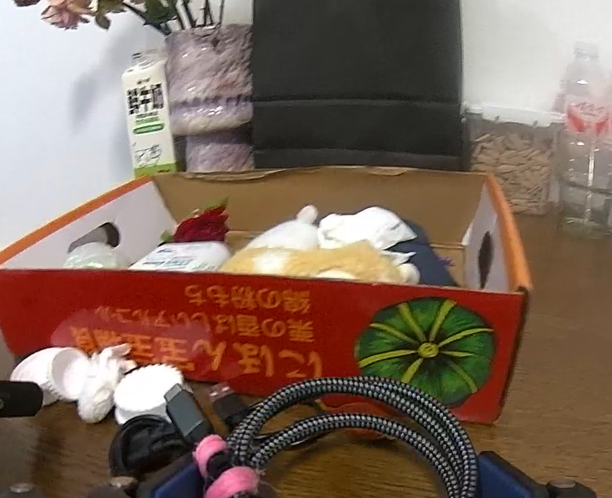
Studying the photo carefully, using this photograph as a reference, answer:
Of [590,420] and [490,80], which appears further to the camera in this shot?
[490,80]

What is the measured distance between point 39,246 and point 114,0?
0.42m

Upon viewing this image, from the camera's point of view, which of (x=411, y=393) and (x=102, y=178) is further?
(x=102, y=178)

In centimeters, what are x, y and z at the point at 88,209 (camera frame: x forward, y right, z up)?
(37.0, -18.9, 4.2)

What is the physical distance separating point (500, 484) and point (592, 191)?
448mm

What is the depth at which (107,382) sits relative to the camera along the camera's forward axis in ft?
0.70

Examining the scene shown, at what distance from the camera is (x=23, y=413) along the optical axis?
189mm

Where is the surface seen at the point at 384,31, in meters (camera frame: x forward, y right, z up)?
(0.482, 0.083, 0.256)

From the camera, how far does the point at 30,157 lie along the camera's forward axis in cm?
91.2

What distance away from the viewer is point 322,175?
0.41 m

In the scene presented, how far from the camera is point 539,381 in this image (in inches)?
8.62

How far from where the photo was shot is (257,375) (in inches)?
8.50

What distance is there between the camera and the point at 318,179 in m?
0.41

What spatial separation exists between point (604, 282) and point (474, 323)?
0.24 meters

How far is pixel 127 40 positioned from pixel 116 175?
26.4 cm

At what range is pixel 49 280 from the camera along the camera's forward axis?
0.23 meters

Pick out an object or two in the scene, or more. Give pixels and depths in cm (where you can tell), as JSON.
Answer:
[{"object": "coiled braided cable", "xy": [392, 458]}, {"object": "red cardboard box", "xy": [255, 323], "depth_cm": 20.2}]
